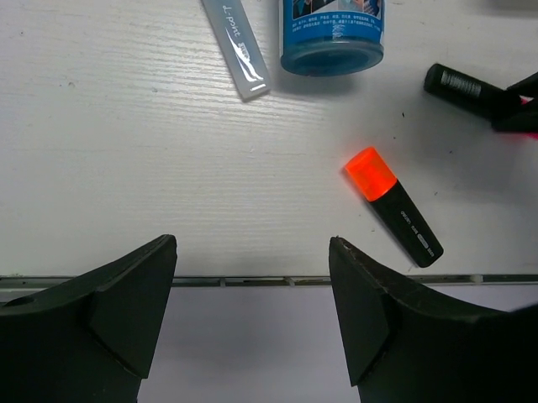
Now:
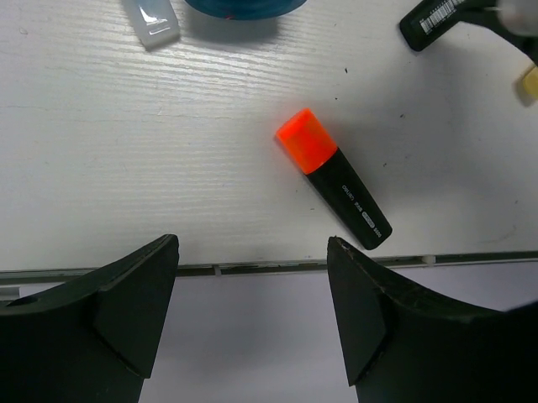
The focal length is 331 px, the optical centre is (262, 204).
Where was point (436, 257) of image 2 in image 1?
[483, 276]
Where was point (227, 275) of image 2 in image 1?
[300, 286]
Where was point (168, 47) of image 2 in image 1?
[260, 99]
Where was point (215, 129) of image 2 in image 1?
[295, 164]
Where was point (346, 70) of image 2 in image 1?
[403, 115]
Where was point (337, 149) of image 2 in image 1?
[397, 180]
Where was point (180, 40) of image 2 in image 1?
[269, 93]
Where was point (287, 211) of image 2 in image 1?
[352, 232]
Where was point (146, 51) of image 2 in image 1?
[243, 102]
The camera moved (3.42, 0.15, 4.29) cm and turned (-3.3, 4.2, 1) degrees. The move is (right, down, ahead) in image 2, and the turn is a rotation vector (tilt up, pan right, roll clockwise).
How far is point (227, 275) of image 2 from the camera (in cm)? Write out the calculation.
In image 1: (300, 286)
Lens distortion: small
Corrected for the turn = (300, 286) rotated by (3.3, -4.2, -1) degrees = (276, 265)
Parallax in x = 276 - 227 = 49 px
Pixels from centre = 276 - 262 = 14 px
Depth = (focal length * move right - pixels from centre * move ahead) / parallax = (331 * 3.42 - 14 * 4.29) / 49 = (1132.02 - 60.06) / 49 = 1071.96 / 49 = 21.9 cm
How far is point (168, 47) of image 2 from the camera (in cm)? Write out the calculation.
In image 1: (260, 99)
Lens distortion: small
Corrected for the turn = (260, 99) rotated by (3.3, -4.2, -1) degrees = (233, 77)
Parallax in x = 233 - 168 = 65 px
Pixels from centre = 233 - 262 = -29 px
Depth = (focal length * move right - pixels from centre * move ahead) / parallax = (331 * 3.42 - (-29) * 4.29) / 65 = (1132.02 - (-124.41)) / 65 = 1256.43 / 65 = 19.3 cm
